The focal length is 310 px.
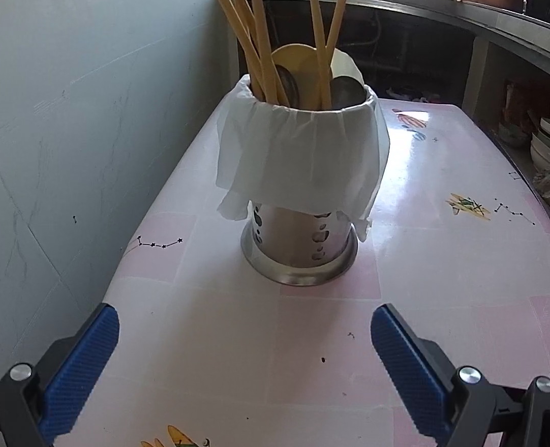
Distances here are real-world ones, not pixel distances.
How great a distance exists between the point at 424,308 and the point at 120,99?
0.683 meters

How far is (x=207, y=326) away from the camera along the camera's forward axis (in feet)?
0.828

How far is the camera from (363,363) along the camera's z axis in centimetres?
23.0

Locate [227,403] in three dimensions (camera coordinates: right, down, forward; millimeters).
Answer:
(-32, 134, 204)

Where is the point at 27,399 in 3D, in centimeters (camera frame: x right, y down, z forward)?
(-5.7, 4.3, 4.8)

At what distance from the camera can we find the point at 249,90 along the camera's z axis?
21.5 cm

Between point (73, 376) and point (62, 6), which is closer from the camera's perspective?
point (73, 376)

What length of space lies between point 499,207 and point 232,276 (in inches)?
15.44

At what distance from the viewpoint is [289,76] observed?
0.240 metres

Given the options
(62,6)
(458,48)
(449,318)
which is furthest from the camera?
(458,48)

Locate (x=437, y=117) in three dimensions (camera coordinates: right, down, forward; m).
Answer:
(0.369, -0.233, 0.605)

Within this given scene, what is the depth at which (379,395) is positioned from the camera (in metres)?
0.208

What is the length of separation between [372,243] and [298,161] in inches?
6.55

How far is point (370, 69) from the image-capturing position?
1401 millimetres

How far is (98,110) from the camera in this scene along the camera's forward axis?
1.735ft

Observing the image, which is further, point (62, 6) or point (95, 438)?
point (62, 6)

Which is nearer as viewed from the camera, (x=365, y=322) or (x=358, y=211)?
(x=358, y=211)

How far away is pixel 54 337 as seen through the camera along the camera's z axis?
1.536 feet

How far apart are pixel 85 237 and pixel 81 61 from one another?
13.95 inches

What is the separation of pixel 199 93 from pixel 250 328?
3.161ft

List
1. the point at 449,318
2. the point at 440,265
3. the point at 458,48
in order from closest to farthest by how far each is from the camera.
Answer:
1. the point at 449,318
2. the point at 440,265
3. the point at 458,48

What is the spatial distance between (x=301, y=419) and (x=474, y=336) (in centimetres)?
17.7

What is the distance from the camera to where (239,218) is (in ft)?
0.913
